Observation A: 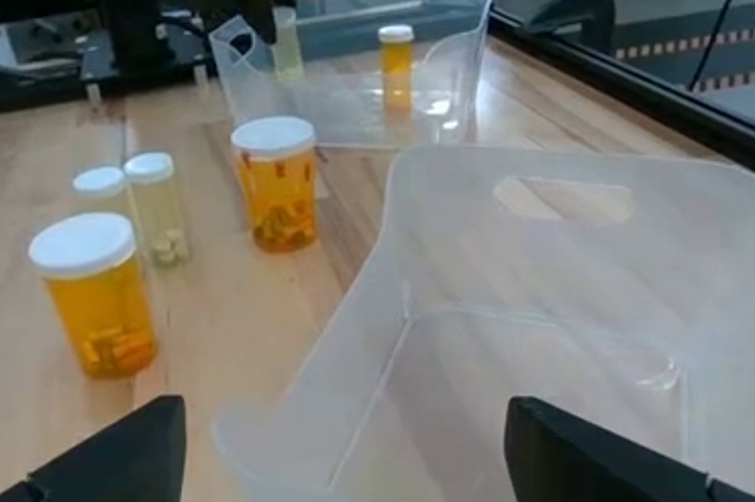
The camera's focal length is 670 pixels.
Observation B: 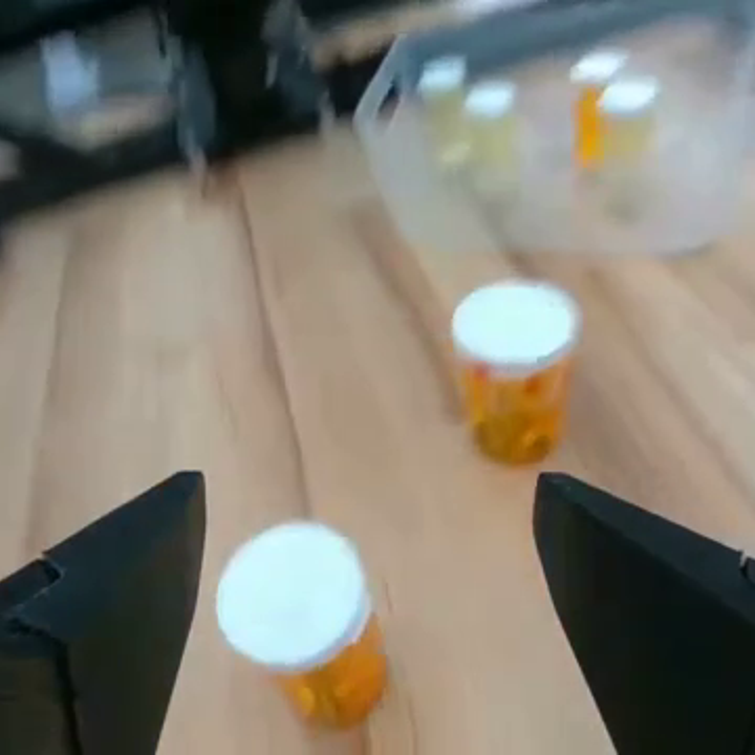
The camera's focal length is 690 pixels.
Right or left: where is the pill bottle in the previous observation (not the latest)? left
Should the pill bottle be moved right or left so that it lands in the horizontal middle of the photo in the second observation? left
